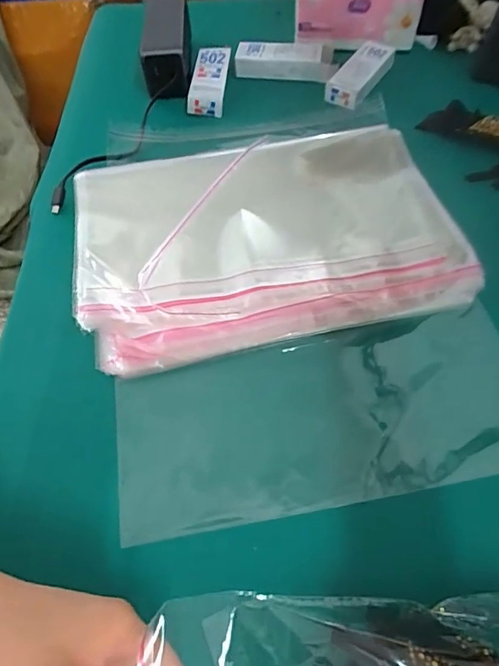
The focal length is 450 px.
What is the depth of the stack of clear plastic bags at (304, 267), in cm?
39.9
